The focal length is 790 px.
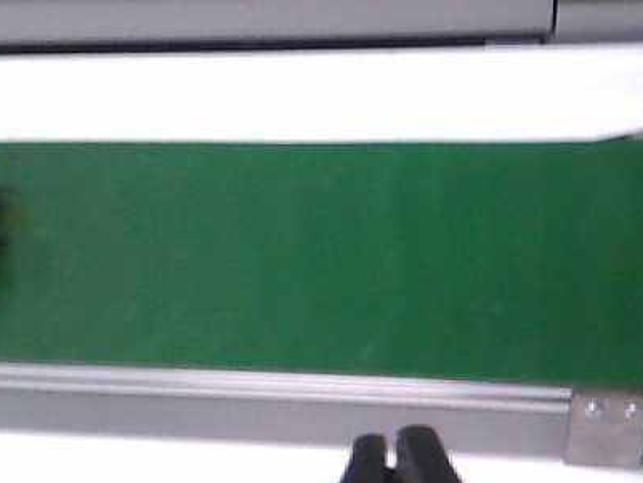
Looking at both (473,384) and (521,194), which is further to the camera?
(521,194)

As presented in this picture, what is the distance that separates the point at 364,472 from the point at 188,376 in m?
0.261

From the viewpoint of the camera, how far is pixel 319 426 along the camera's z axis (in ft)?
1.299

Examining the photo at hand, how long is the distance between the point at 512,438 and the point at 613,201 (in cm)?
12.4

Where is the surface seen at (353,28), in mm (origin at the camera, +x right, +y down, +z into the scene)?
(24, -155, 585)

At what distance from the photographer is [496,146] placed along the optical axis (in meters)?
0.403

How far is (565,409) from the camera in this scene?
32.2 centimetres

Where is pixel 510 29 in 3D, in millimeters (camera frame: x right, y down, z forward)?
(135, -151, 565)

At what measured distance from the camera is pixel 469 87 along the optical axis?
549 mm

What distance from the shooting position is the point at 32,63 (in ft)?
2.110

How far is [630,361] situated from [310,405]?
16.5 cm

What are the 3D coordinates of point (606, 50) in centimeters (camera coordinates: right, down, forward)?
(20.2, -13.5, 55.2)

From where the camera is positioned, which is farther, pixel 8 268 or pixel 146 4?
pixel 146 4

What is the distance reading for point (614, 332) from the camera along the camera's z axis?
0.321 meters

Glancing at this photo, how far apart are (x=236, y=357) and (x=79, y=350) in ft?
0.236

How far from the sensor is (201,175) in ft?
1.385

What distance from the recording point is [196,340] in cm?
35.4

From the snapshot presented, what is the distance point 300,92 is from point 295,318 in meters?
0.260

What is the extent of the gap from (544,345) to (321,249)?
115 millimetres

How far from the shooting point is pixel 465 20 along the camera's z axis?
0.564 metres

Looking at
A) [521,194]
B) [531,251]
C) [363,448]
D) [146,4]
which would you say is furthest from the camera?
[146,4]

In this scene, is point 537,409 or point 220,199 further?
point 220,199

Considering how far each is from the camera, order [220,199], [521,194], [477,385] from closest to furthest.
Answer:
[477,385]
[521,194]
[220,199]
